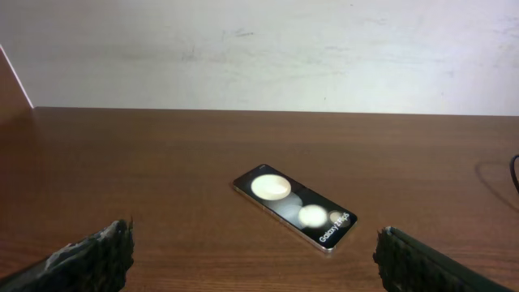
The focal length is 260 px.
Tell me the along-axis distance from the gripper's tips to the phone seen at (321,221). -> ~17.7cm
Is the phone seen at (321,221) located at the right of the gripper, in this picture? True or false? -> true
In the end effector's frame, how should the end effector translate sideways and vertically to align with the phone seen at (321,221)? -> 7.5cm right, 15.0cm down
